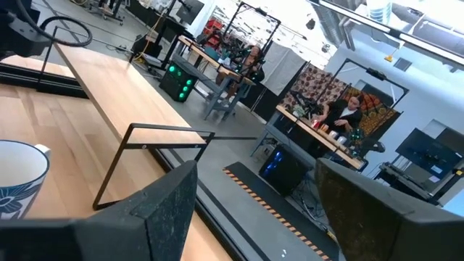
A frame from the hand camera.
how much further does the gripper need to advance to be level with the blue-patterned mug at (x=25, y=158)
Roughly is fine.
0.17 m
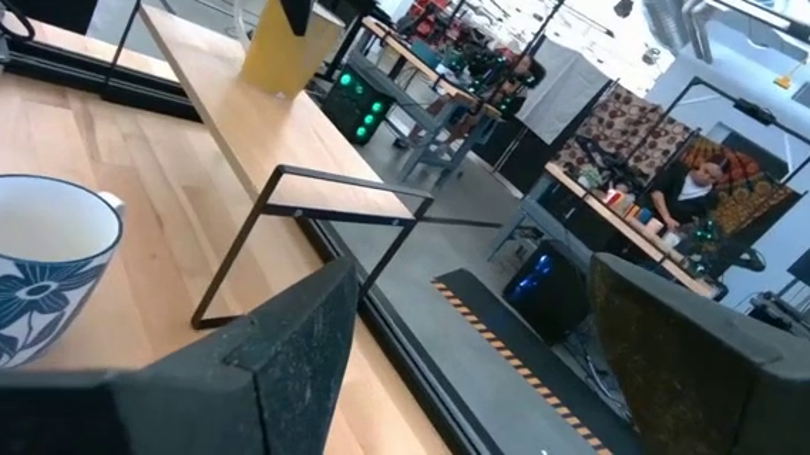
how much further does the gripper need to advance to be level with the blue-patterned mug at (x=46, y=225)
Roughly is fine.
0.17 m
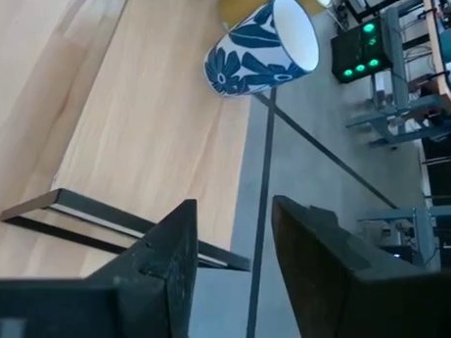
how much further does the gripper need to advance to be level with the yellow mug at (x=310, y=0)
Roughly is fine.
0.30 m
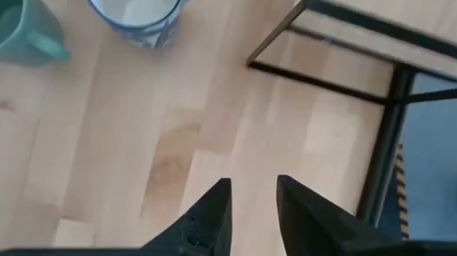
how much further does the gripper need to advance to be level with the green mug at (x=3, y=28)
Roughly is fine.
0.25 m
